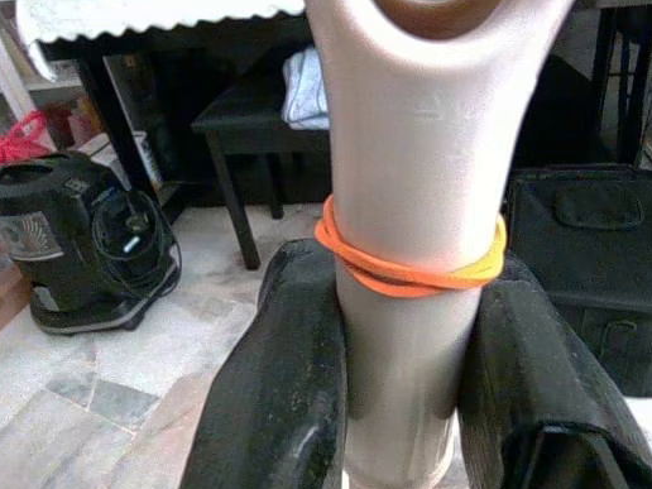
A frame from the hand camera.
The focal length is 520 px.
Of the point at (38,288) and the point at (495,331), the more remote from the camera is the point at (38,288).
How much farther the point at (3,303) is than the broom handle at (411,156) from the camera: 132.7 centimeters.
The estimated distance from the point at (3,303) to the broom handle at (411,156) is 157.7 centimeters.
